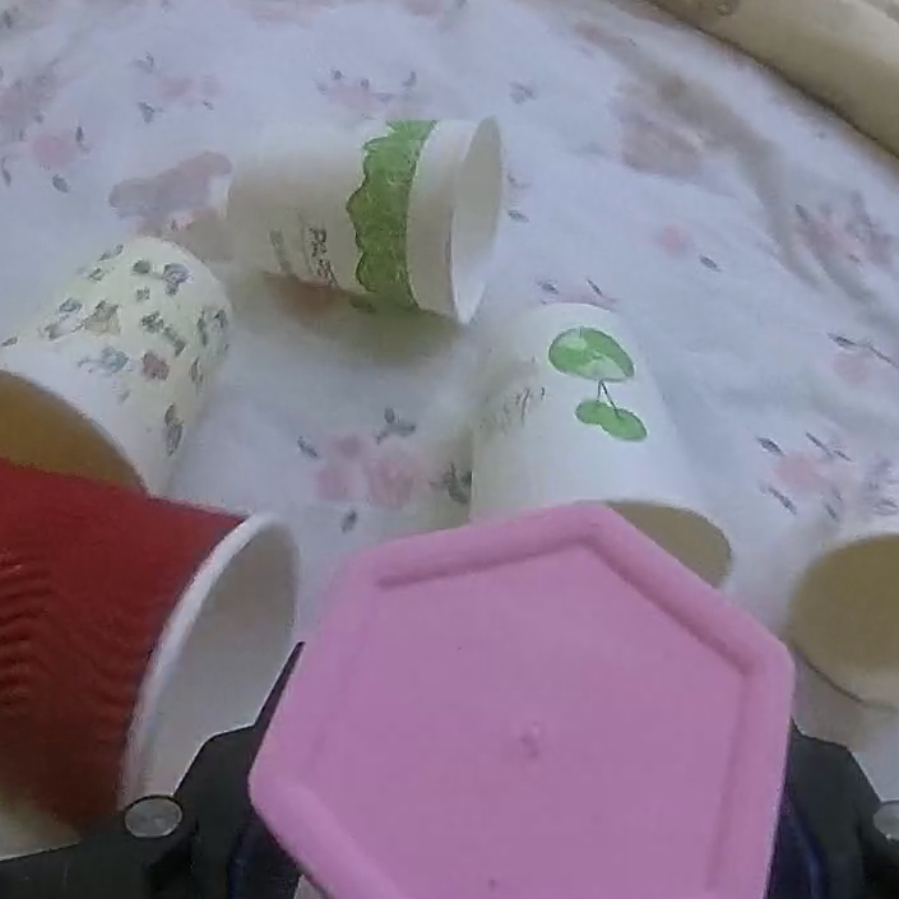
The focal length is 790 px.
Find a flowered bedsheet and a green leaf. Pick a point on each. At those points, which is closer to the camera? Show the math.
Flowered bedsheet: at (49, 79), depth ≈ 29.6 cm
Green leaf: at (587, 355), depth ≈ 21.5 cm
Comparison: 21.5 < 29.6
Closer to the camera: green leaf
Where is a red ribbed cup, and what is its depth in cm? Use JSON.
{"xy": [63, 626], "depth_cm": 12.2}
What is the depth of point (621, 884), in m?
0.056
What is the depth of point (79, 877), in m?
0.061
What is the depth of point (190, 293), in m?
0.204
